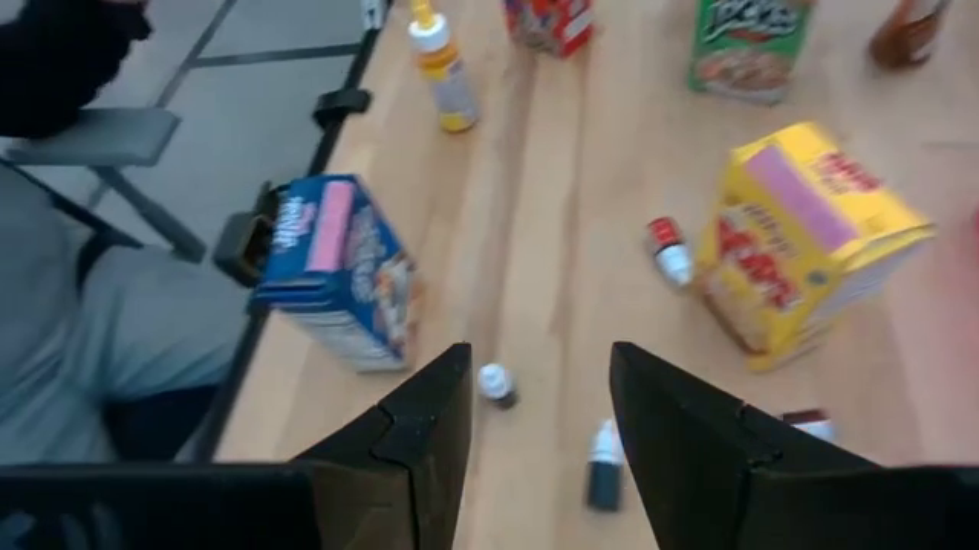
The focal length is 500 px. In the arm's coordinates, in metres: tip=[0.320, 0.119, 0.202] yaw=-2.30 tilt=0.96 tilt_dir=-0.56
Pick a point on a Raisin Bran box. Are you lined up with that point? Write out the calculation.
Raisin Bran box: pixel (338, 281)
Going straight down, the gripper lands at: (597, 504)
Error right in the image ≈ -0.107 m
Error up in the image ≈ 0.087 m
Image right, in the arm's axes = (cos(yaw), sin(yaw)) = (cos(-2.30), sin(-2.30)) = (-0.666, -0.746)
Image up, in the arm's axes = (-sin(yaw), cos(yaw)) = (0.746, -0.666)
Move = error right × image right + error up × image up = -0.107 × (-0.666, -0.746) + 0.087 × (0.746, -0.666) = (0.136, 0.022) m
Goal = tip + move = (0.320, 0.119) + (0.136, 0.022) = (0.456, 0.141) m
Length of the move = √(0.136² + 0.022²) = 0.138 m
Lined up (within 0.02 m)? 0.138 ≥ 0.02, so no
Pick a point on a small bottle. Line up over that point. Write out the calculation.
Small bottle: pixel (439, 61)
Going straight down, the gripper lands at: (597, 504)
Error right in the image ≈ -0.080 m
Error up in the image ≈ 0.307 m
Image right, in the arm's axes = (cos(yaw), sin(yaw)) = (cos(-2.30), sin(-2.30)) = (-0.666, -0.746)
Image up, in the arm's axes = (-sin(yaw), cos(yaw)) = (0.746, -0.666)
Move = error right × image right + error up × image up = -0.080 × (-0.666, -0.746) + 0.307 × (0.746, -0.666) = (0.282, -0.145) m
Goal = tip + move = (0.320, 0.119) + (0.282, -0.145) = (0.602, -0.026) m
Length of the move = √(0.282² + (-0.145)²) = 0.317 m
Lined up before the move (within 0.02 m)? 0.317 ≥ 0.02, so no
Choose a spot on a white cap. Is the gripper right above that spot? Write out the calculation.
White cap: pixel (675, 262)
Going straight down, the gripper lands at: (597, 504)
Error right in the image ≈ 0.067 m
Error up in the image ≈ 0.141 m
Image right, in the arm's axes = (cos(yaw), sin(yaw)) = (cos(-2.30), sin(-2.30)) = (-0.666, -0.746)
Image up, in the arm's axes = (-sin(yaw), cos(yaw)) = (0.746, -0.666)
Move = error right × image right + error up × image up = 0.067 × (-0.666, -0.746) + 0.141 × (0.746, -0.666) = (0.061, -0.144) m
Goal = tip + move = (0.320, 0.119) + (0.061, -0.144) = (0.381, -0.025) m
Length of the move = √(0.061² + (-0.144)²) = 0.156 m
Lined up (within 0.02 m)? 0.156 ≥ 0.02, so no
